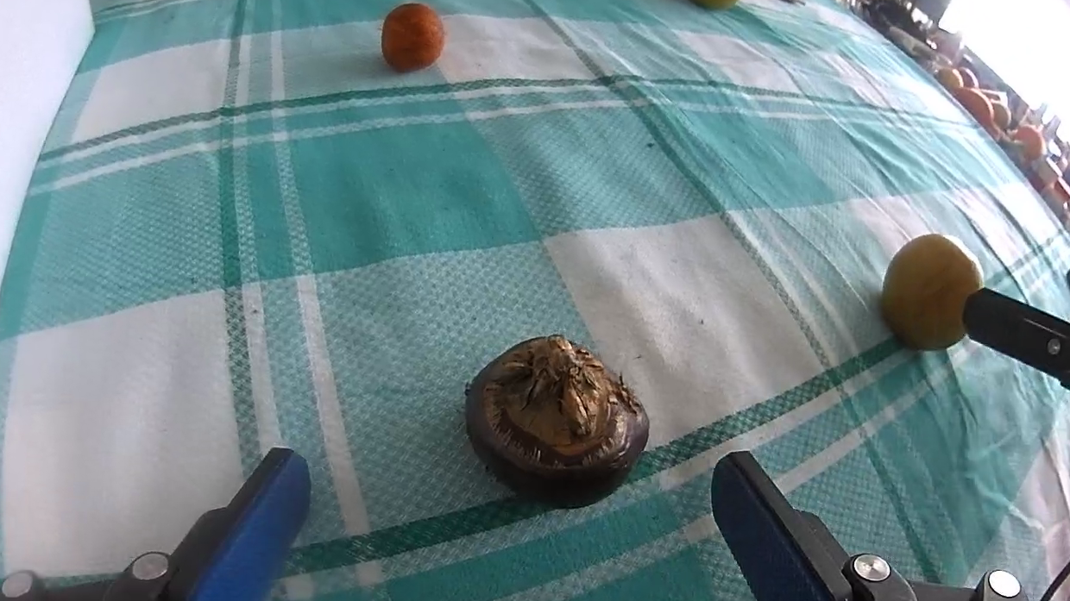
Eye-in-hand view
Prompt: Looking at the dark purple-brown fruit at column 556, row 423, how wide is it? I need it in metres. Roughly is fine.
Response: About 0.04 m

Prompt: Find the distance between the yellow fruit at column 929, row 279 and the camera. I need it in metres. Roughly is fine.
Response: About 0.16 m

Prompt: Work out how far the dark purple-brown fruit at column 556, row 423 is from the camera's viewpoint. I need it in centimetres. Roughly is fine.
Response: About 11 cm

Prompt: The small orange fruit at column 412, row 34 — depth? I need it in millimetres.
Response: About 207 mm

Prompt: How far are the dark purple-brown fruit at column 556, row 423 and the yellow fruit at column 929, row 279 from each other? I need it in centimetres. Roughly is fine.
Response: About 17 cm

